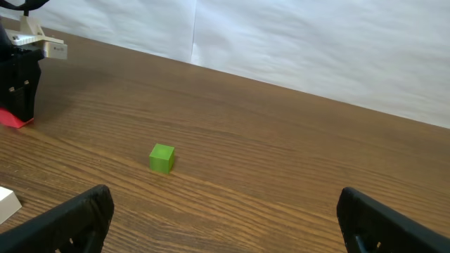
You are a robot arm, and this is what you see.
Along the hand's own axes, what displacement gets it to the white cube at (10, 204)? In inches, please.

left by 8.4 / down by 3.9 / forward by 3.5

Tell me the sideways offset of the green cube at (163, 153) relative to the end effector. In inches, please.

left by 3.4

What's the approach-axis offset to the green cube at (163, 153) from the fingertips? In inches, please.

7.3

